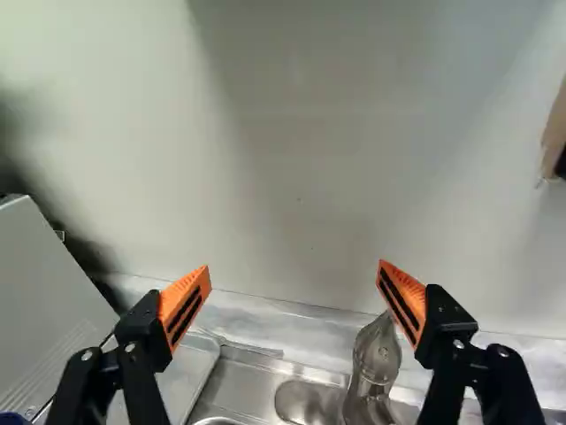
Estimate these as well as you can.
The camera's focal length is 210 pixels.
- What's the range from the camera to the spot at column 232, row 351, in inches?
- 15.8 in
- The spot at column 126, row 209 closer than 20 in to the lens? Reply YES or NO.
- YES
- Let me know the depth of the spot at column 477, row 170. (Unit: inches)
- 8.0 in
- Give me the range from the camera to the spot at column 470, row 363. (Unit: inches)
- 3.8 in
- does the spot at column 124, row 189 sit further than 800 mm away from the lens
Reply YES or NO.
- NO
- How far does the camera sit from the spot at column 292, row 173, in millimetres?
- 251 mm
